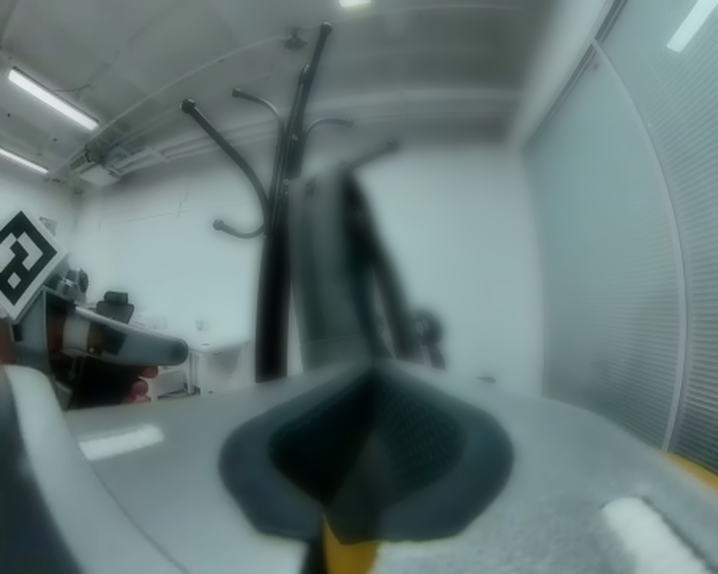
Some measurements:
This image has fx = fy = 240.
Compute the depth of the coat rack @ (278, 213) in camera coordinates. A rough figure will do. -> That's 0.4 m.
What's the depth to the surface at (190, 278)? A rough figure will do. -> 2.3 m or so.
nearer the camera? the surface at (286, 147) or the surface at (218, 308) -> It's the surface at (286, 147).
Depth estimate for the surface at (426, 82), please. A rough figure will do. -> Its depth is about 1.7 m.
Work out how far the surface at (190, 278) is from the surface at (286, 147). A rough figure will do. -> I'd say 2.6 m.
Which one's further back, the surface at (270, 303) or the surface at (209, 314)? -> The surface at (209, 314), by depth.
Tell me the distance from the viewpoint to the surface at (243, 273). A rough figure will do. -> That's 2.2 m.
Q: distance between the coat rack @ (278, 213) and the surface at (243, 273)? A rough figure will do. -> They're about 2.0 m apart.
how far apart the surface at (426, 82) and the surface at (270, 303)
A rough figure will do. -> About 2.4 m apart.
